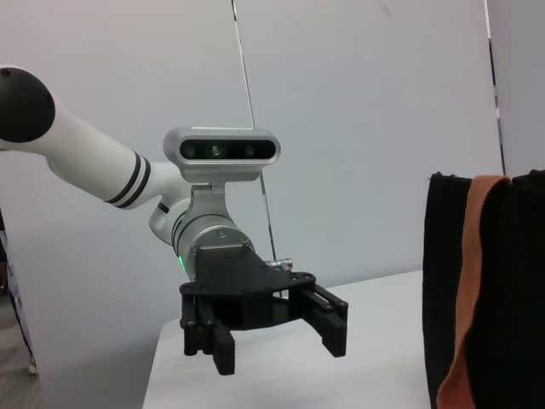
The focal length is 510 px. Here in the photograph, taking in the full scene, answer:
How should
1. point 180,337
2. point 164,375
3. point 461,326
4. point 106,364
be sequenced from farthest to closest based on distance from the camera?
1. point 106,364
2. point 180,337
3. point 164,375
4. point 461,326

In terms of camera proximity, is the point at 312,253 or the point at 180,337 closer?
the point at 180,337

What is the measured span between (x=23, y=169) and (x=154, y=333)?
1.040ft

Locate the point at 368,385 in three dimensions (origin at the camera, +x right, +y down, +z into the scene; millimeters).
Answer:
(84, 168, 486)

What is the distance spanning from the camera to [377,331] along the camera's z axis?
0.614 m

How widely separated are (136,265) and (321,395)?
1.396ft

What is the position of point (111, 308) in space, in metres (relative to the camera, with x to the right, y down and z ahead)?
(-0.259, 0.159, 0.805)

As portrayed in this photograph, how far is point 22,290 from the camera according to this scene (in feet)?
2.569

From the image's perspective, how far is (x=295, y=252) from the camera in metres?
0.845

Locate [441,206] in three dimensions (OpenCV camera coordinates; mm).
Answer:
(105, 1, 333)

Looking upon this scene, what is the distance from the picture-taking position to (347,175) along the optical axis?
0.844 meters

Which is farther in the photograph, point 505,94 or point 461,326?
point 505,94

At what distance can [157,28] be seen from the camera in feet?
2.539

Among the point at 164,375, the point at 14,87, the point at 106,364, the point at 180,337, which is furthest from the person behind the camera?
the point at 106,364

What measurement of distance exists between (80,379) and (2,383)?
169.6 cm

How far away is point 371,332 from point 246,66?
1.448 feet

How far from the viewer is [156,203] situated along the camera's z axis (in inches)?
31.42

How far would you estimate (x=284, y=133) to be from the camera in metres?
0.821

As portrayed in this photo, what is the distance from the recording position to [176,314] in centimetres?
82.1

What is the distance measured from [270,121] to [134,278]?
0.325 metres

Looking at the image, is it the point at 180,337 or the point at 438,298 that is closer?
the point at 438,298

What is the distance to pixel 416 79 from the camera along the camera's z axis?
84.3 cm

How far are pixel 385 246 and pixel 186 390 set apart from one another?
448 millimetres
